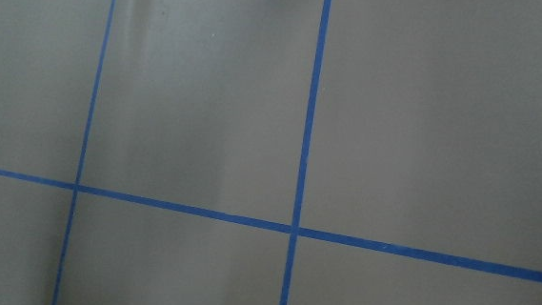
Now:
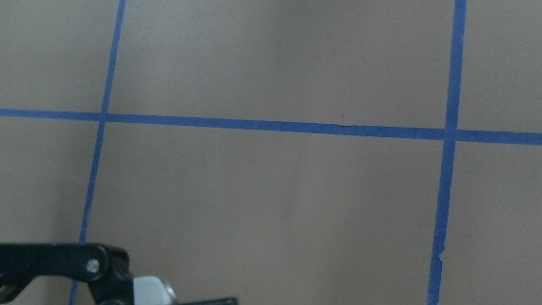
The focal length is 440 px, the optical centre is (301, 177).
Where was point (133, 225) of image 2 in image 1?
[91, 273]
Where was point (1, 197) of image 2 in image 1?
[6, 241]
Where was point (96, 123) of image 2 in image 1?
[71, 191]
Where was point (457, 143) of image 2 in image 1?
[298, 237]
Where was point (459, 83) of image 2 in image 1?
[303, 192]
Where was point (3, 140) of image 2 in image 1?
[9, 196]
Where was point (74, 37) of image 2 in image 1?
[61, 122]
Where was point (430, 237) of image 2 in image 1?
out of view
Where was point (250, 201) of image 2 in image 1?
[167, 264]
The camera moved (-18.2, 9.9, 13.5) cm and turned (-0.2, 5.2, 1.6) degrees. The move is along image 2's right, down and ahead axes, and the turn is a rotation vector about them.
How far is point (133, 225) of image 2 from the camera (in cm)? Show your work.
In image 1: (91, 273)
Lens distortion: small
Without the rotation = (91, 273) rotated by (0.2, -5.2, -1.6) degrees = (43, 283)
Parallax in x = 43 - 133 = -90 px
Pixels from centre = 43 - 301 = -258 px
Depth = (focal length * move right - pixels from centre * move ahead) / parallax = (440 * (-18.2) - (-258) * 13.5) / (-90) = (-8008 - (-3483)) / (-90) = -4525 / (-90) = 50.3 cm
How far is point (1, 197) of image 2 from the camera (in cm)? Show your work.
In image 1: (6, 241)
Lens distortion: small
Without the rotation = (6, 241) rotated by (0.2, -5.2, -1.6) degrees = (-54, 253)
Parallax in y = 253 - 197 = 56 px
Pixels from centre = 253 - 177 = 76 px
Depth = (focal length * move down - pixels from centre * move ahead) / parallax = (440 * 9.9 - 76 * 13.5) / 56 = (4356 - 1026) / 56 = 3330 / 56 = 59.5 cm
